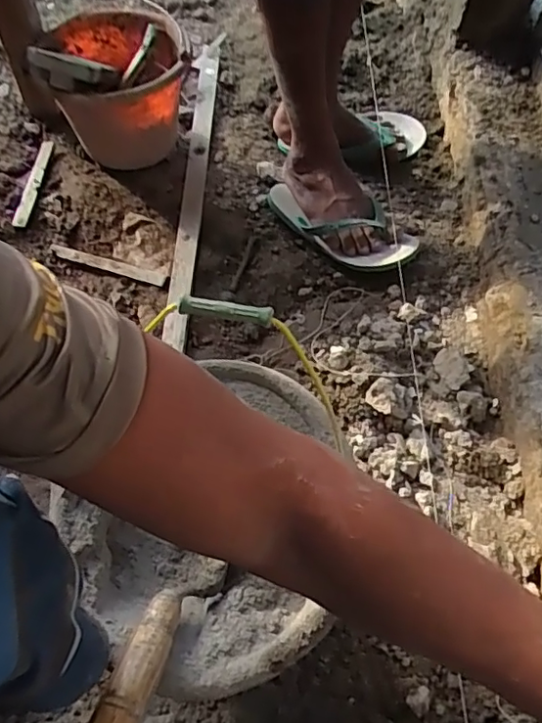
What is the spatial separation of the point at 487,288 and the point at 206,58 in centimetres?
74.0

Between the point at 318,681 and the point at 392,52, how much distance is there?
1201 mm

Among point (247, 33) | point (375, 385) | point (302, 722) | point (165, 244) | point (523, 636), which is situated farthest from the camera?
point (247, 33)

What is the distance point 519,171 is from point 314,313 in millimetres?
412

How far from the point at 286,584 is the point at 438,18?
1.231 m

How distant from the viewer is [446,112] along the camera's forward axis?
112.6cm

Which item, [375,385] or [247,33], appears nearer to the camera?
[375,385]

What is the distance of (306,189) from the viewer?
0.980 m

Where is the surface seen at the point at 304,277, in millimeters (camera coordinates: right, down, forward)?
(55, -137, 948)

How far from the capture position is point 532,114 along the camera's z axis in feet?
3.351

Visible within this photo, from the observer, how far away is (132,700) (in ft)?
1.344

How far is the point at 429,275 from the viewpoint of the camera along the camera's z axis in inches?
37.82

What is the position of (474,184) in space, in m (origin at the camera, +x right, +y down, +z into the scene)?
(0.347, -0.302, 0.993)

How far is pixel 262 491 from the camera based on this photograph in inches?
11.56

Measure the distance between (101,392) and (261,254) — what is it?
71.8 cm

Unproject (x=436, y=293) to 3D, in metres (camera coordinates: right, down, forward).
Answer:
(0.270, -0.111, 0.939)

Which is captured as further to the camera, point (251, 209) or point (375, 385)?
point (251, 209)

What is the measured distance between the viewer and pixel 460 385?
82.4 centimetres

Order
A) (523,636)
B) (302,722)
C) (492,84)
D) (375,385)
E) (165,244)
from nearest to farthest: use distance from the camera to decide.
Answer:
(523,636)
(302,722)
(375,385)
(165,244)
(492,84)

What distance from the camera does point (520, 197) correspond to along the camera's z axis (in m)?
0.904

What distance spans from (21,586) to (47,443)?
0.316 ft

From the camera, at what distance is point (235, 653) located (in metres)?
0.472

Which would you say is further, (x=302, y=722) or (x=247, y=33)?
(x=247, y=33)
